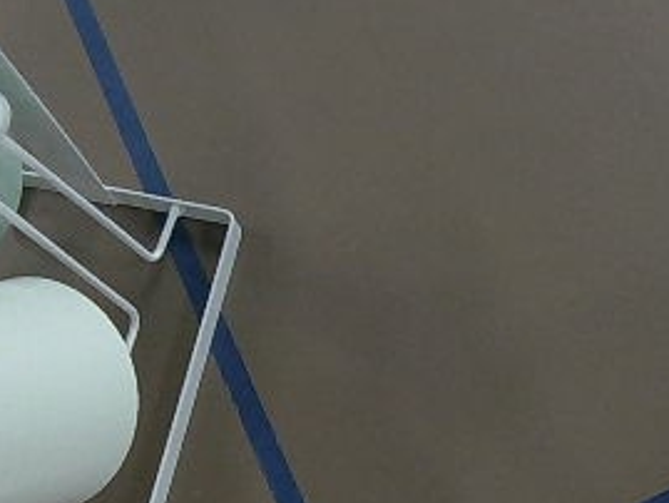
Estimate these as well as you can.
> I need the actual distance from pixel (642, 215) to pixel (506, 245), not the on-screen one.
2.1 inches
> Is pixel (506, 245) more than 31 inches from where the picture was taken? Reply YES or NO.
NO
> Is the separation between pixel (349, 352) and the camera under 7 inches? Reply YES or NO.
NO
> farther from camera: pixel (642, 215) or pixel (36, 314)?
pixel (642, 215)
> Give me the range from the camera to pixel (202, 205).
18.6 inches
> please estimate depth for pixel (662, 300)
17.3 inches
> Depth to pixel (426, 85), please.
19.2 inches
